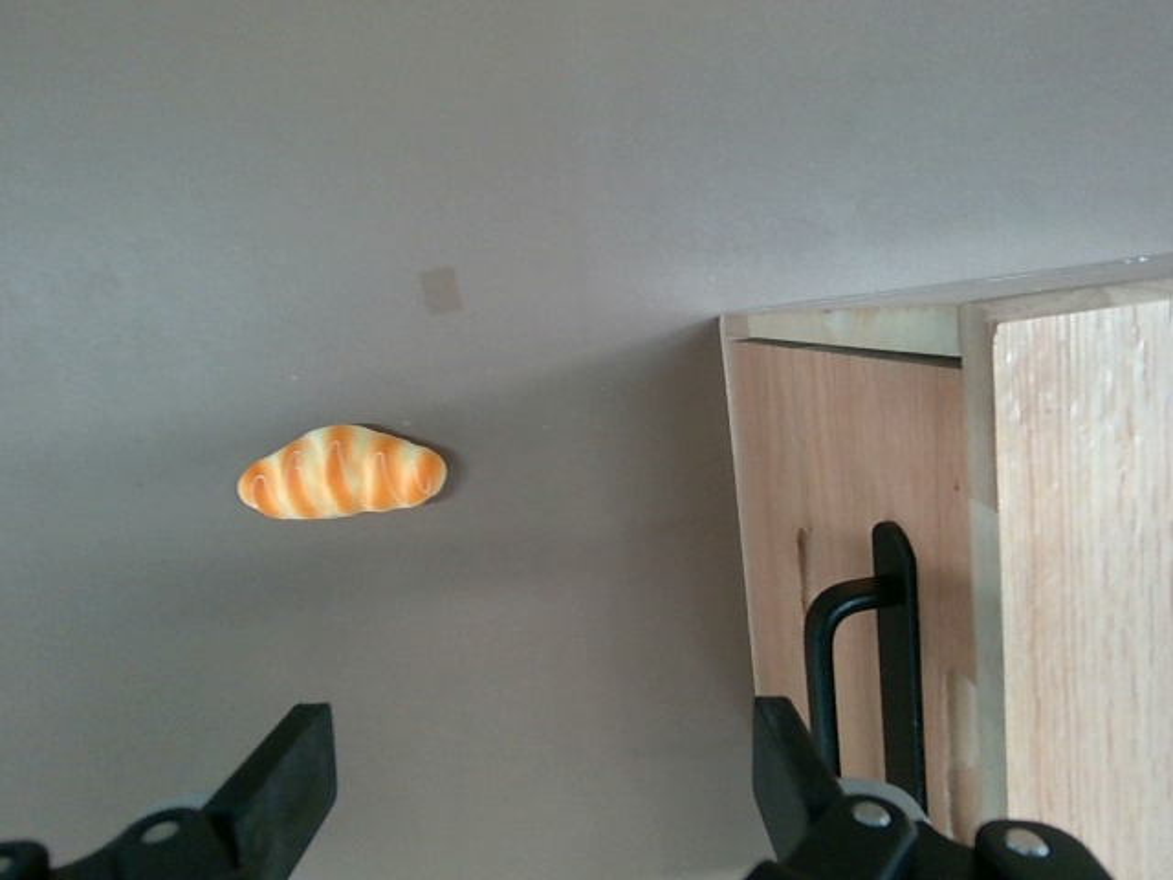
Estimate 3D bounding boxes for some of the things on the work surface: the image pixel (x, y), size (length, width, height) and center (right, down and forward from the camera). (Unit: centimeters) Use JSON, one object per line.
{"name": "toy bread", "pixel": [330, 472], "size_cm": [13.3, 5.8, 3.6], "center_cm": [-16.3, 1.9, 48.0]}

